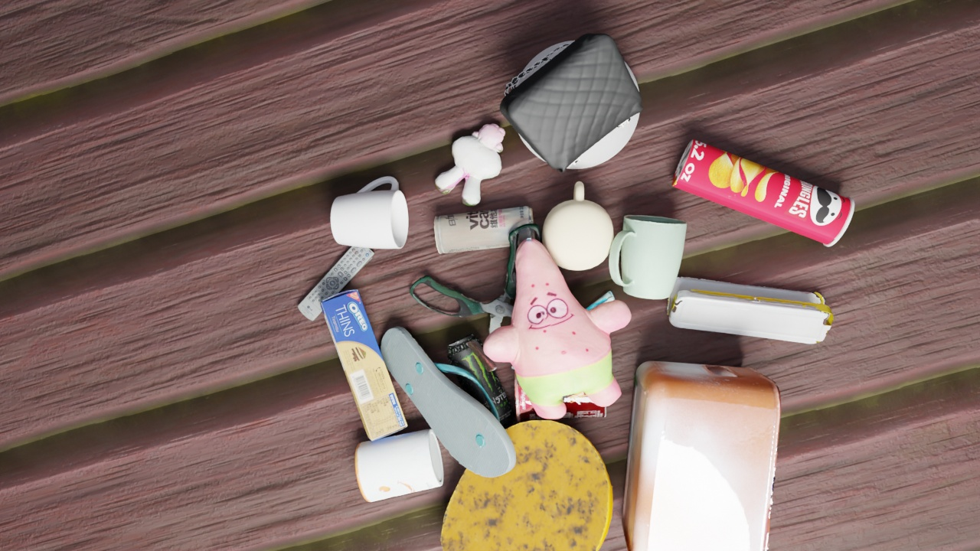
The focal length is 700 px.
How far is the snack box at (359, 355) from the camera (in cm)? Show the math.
Endpoints: (338, 293), (389, 435)
True size ≈ 21.2 cm
Size in pixels = √((389 - 338)² + (435 - 293)²) = 151 px
Distance = focal length · true size / size in pixels = 700 · 21.2 / 151 = 98.3 cm
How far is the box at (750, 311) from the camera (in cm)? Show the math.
Endpoints: (668, 300), (833, 320)
True size ≈ 22.7 cm
Size in pixels = √((833 - 668)² + (320 - 300)²) = 166 px
Distance = focal length · true size / size in pixels = 700 · 22.7 / 166 = 95.7 cm
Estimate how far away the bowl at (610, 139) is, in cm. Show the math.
Endpoints: (505, 89), (638, 89)
True size ≈ 18.1 cm
Size in pixels = 638 - 505 = 133 px
Distance = focal length · true size / size in pixels = 700 · 18.1 / 133 = 95.3 cm
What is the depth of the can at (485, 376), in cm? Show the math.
Endpoints: (456, 340), (508, 426)
True size ≈ 14.0 cm
Size in pixels = √((508 - 456)² + (426 - 340)²) = 100 px
Distance = focal length · true size / size in pixels = 700 · 14.0 / 100 = 98.0 cm
